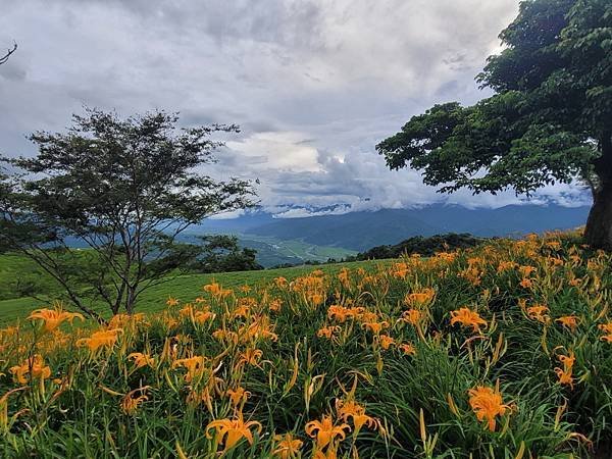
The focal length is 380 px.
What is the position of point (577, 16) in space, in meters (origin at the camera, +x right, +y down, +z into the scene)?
(5.21, -4.08, 7.29)

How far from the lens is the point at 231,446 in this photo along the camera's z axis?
4.51 feet

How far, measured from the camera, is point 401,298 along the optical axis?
173 inches

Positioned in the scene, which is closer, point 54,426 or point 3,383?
point 54,426

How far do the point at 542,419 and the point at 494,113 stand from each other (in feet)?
29.0

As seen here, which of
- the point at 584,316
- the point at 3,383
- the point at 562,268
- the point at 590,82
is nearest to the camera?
the point at 3,383

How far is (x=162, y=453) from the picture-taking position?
194cm

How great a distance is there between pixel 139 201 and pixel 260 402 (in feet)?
29.0

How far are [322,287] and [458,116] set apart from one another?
852 centimetres

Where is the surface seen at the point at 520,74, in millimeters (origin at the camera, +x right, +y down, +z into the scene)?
(5300, -3814, 9383)

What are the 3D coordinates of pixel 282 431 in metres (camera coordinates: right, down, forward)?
(-0.15, 1.30, 2.45)

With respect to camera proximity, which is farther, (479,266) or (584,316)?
(479,266)

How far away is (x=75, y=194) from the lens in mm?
9336

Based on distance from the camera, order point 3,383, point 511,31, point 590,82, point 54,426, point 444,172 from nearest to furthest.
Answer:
point 54,426, point 3,383, point 590,82, point 511,31, point 444,172

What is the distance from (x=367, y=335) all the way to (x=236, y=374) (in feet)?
5.79

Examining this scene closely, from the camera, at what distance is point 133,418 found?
198cm

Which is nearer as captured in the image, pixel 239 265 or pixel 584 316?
pixel 584 316

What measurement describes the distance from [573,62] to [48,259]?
13604mm

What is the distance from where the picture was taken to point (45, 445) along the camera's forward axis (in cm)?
181

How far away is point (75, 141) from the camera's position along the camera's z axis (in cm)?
921

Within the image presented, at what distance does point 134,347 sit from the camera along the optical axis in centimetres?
337

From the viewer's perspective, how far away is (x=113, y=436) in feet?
6.48

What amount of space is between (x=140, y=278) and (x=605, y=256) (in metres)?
11.1
